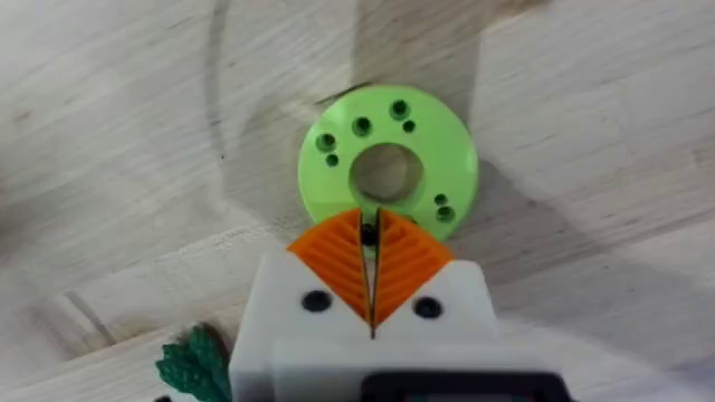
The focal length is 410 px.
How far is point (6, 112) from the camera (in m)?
0.220
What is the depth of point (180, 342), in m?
0.271
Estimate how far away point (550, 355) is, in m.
0.257
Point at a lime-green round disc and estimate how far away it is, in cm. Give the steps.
Location: (383, 113)
Edges: (302, 145), (478, 170)
Span in the image = √((478 − 302)² + (170 − 145)²) = 178 px
Physical span ≈ 8.9 cm
Distance from the camera = focal length × physical span / span in the image = 410 × 8.9 / 178 = 20.5 cm
